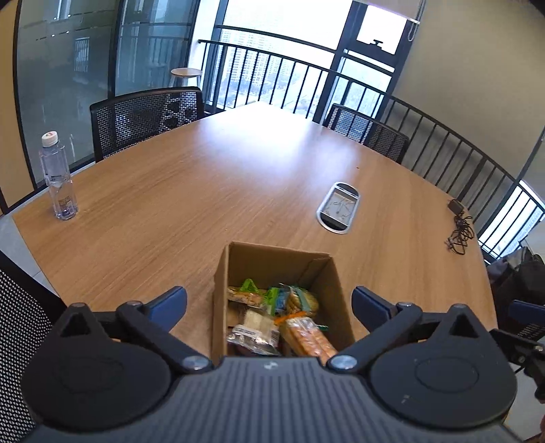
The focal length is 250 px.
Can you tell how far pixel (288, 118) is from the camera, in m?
The depth is 1.099 m.
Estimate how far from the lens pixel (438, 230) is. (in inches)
About 28.5 in from the camera.
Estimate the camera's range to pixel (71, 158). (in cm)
It's roughly 150.3 cm from the lens.
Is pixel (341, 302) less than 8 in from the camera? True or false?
False
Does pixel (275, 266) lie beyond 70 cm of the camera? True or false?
False
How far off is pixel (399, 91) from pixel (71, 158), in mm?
It's about 2616 mm.
